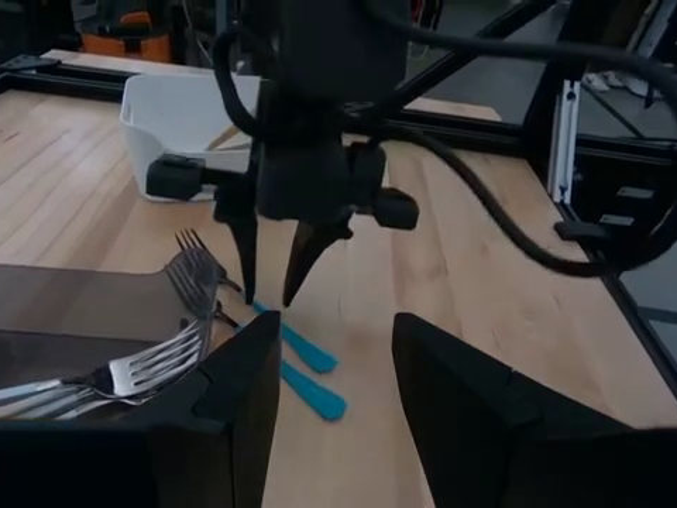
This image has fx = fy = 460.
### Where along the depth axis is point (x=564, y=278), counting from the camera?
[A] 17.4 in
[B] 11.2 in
A

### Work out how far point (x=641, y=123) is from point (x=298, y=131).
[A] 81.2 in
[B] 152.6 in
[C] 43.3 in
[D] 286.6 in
B

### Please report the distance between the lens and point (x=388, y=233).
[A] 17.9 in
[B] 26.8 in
A

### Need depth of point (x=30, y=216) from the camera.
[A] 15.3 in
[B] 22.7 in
A

